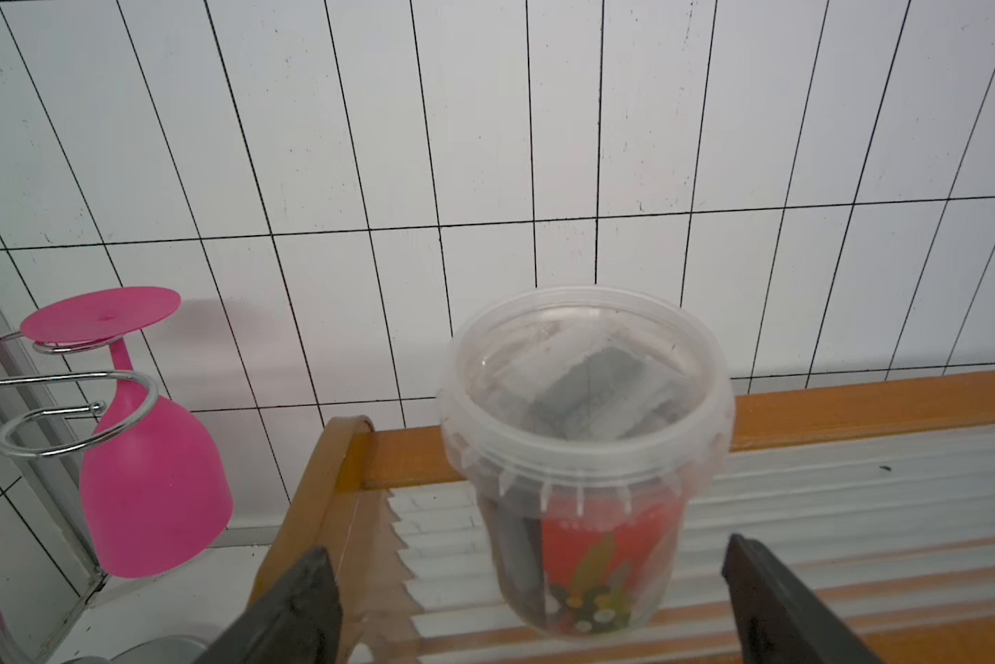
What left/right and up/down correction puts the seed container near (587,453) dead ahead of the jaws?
Slide 1.2 cm to the right and 2.3 cm up.
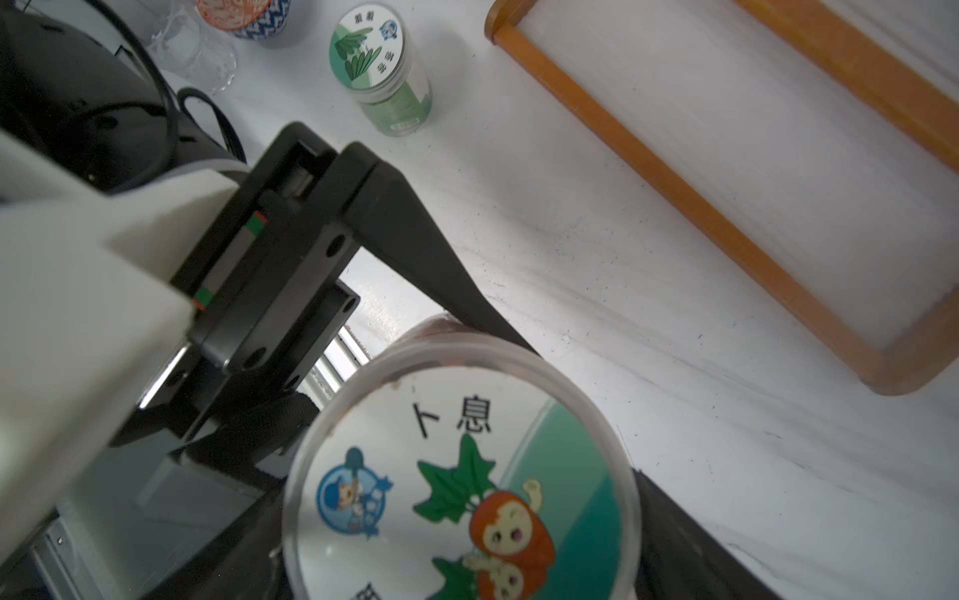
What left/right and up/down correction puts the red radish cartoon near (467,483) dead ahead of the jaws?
Slide 0.0 cm to the left and 2.4 cm up.
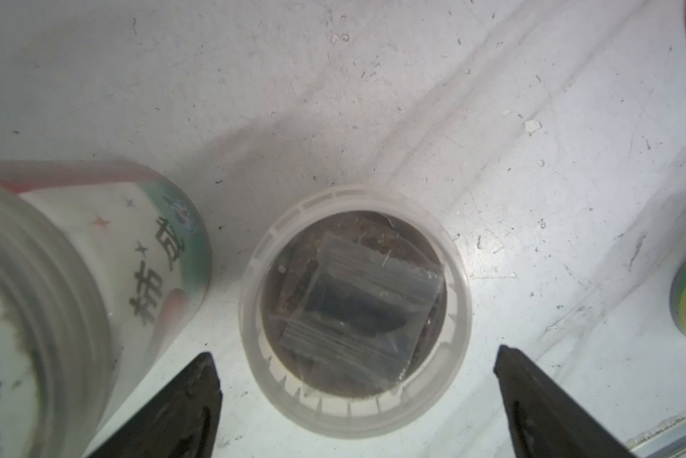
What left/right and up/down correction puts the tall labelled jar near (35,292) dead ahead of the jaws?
Slide 6.1 cm to the left and 4.4 cm up.
